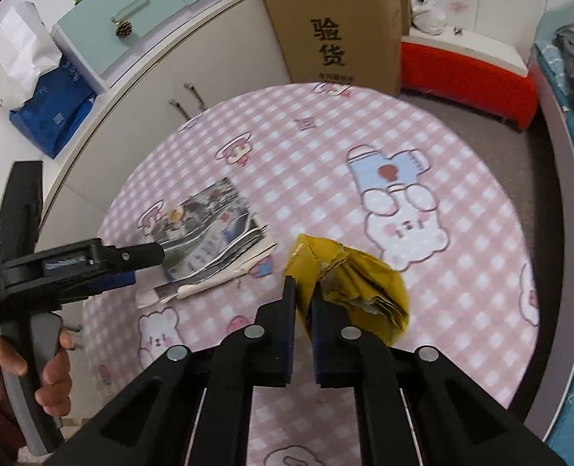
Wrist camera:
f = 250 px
Calculate the distance from the red stool located at (463, 77) to the spot at pixel (346, 162). (Unit: metres) Tell me briefly.
Answer: Best guess: 1.181 metres.
Which one is more distant from the lens: the newspaper located at (208, 235) or the cloth located at (442, 296)? Tell me briefly.
Answer: The newspaper is the farther one.
Tell me: the tall cardboard box located at (334, 32) or the red stool located at (463, 77), which is nearer the camera? Tell me briefly.
Answer: The tall cardboard box is closer to the camera.
Which one is less deep in the scene, the spot at pixel (346, 162) or the spot at pixel (312, 21)? Tell me briefly.
Answer: The spot at pixel (346, 162), by the look of it.
When you look at this picture and think about how far things are from the camera, which would you say is nearer, the spot at pixel (360, 79) or the spot at pixel (472, 286)? Tell me briefly.
Answer: The spot at pixel (472, 286) is the nearer one.
Give me the range from the camera to the spot at pixel (164, 341). (Unit: metres) Tell me briefly.
Answer: Close to 0.225 metres.
